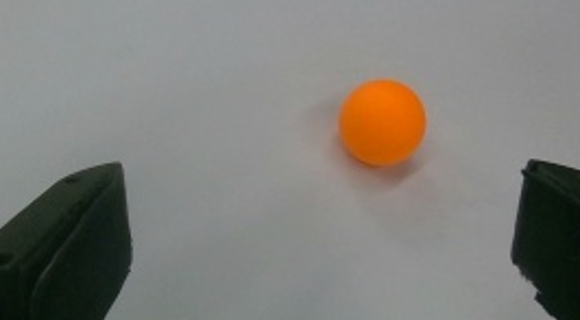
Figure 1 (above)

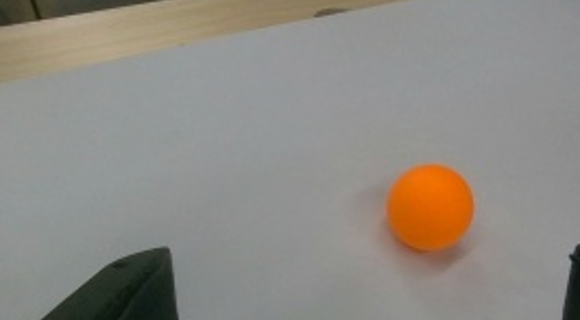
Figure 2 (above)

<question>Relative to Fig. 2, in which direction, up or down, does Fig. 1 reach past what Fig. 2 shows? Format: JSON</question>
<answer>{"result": "down"}</answer>
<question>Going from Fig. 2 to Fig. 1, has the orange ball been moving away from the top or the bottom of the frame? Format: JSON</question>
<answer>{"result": "the bottom"}</answer>
